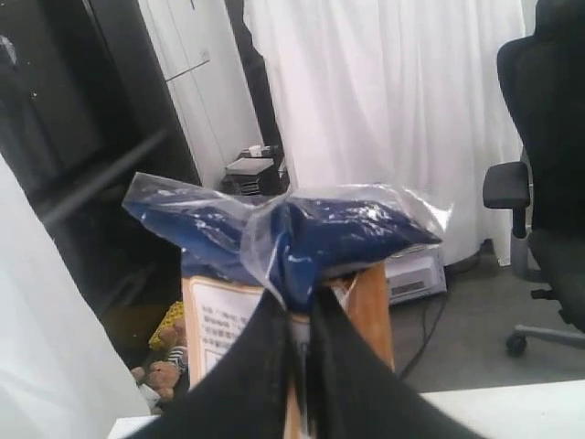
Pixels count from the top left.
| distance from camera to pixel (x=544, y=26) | 123 cm |
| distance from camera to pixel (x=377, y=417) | 6 cm |
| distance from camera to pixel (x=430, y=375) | 172 cm |
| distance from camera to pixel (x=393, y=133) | 205 cm |
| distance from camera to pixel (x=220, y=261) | 12 cm |
